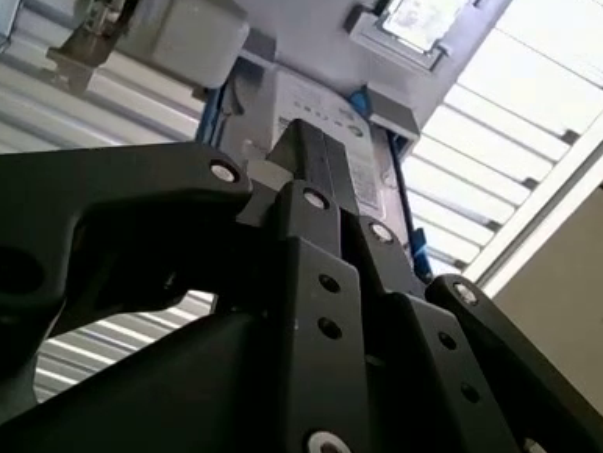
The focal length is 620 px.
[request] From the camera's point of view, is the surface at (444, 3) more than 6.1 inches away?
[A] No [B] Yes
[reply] [B] Yes
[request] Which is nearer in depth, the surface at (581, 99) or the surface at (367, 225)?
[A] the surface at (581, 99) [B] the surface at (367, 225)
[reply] [B] the surface at (367, 225)
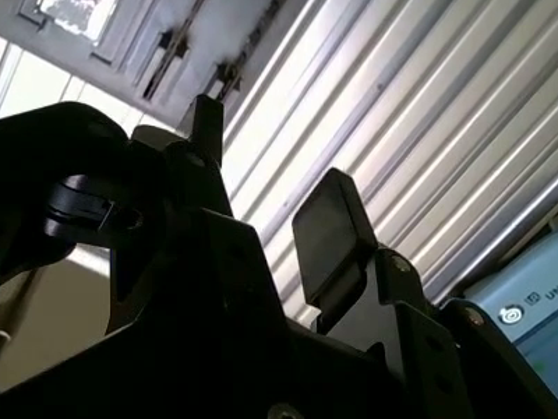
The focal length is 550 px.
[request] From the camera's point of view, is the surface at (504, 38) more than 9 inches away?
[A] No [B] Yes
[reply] [B] Yes
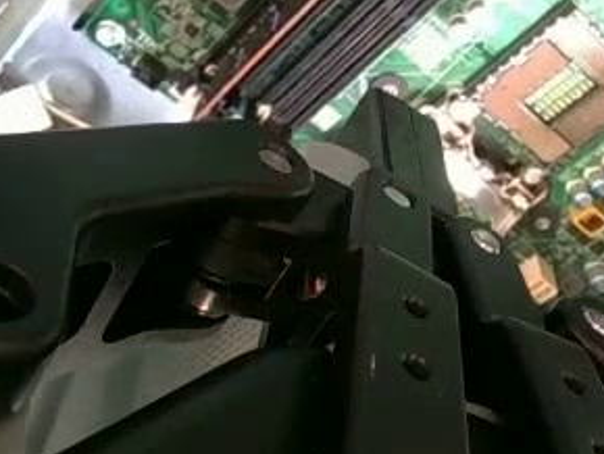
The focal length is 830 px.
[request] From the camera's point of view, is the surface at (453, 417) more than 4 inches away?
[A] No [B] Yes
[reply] [A] No
